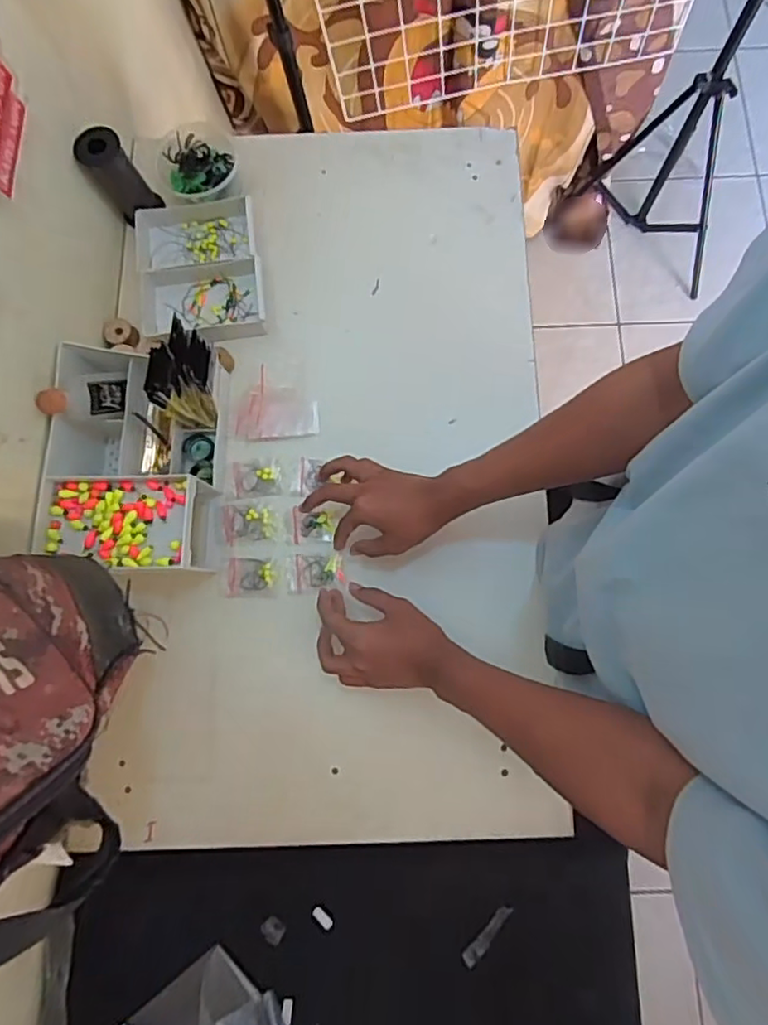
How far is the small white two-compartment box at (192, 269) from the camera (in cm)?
73.8
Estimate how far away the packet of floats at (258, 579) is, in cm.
65.9
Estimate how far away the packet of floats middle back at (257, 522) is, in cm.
67.4
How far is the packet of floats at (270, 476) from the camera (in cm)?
68.4
